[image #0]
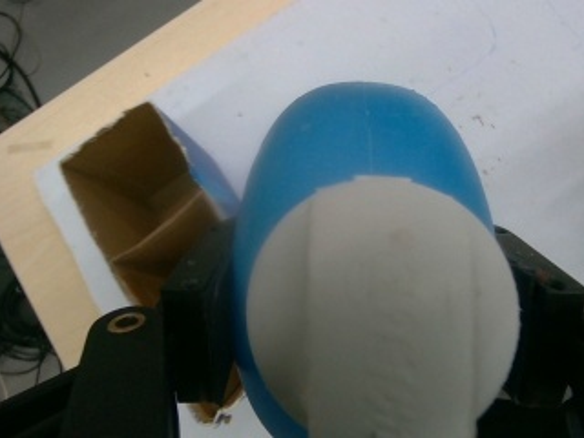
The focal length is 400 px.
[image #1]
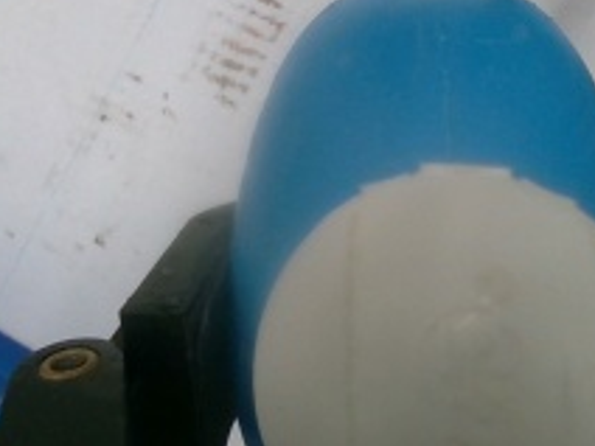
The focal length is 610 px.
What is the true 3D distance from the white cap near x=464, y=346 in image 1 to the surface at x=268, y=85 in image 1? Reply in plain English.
A straight line from the white cap near x=464, y=346 in image 1 to the surface at x=268, y=85 in image 1 would be 33.4 cm long.

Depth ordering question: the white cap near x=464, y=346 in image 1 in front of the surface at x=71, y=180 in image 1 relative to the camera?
Yes.

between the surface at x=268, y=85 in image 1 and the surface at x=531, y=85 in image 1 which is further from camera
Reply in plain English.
Given the surface at x=268, y=85 in image 1 and the surface at x=531, y=85 in image 1, the farther one from the lens is the surface at x=268, y=85 in image 1.

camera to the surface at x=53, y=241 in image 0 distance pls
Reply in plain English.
The surface at x=53, y=241 in image 0 is at a depth of 52.6 cm.

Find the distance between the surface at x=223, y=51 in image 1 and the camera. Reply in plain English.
The surface at x=223, y=51 in image 1 lies at roughly 37.5 cm from the camera.

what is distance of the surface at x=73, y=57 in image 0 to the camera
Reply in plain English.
Measured from the camera, the surface at x=73, y=57 in image 0 is 125.3 cm away.

